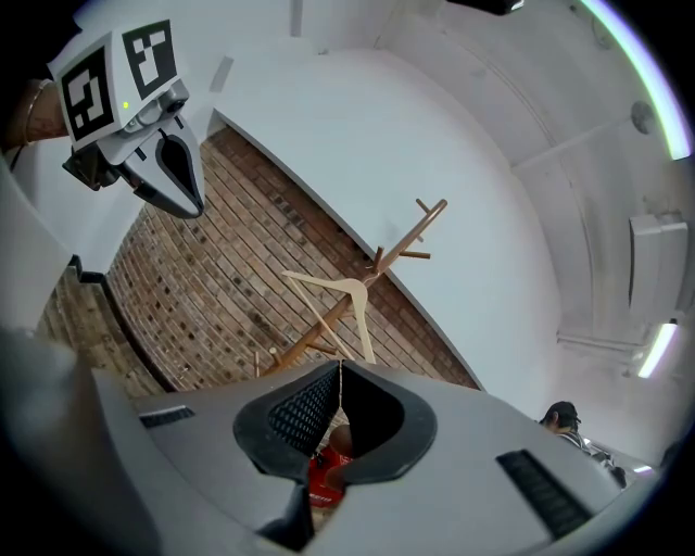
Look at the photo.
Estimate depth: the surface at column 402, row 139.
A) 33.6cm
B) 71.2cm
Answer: B
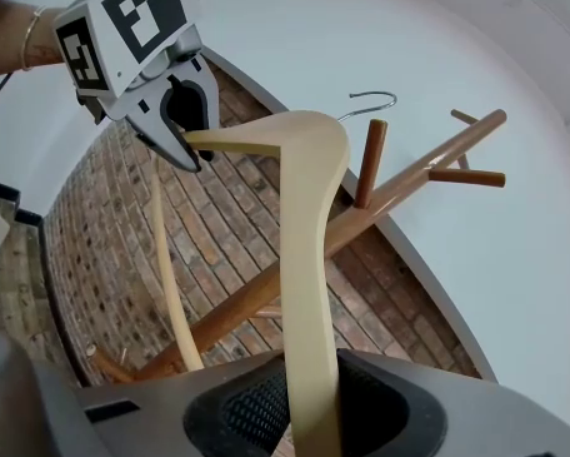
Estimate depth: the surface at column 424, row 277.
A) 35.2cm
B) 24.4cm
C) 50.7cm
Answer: A
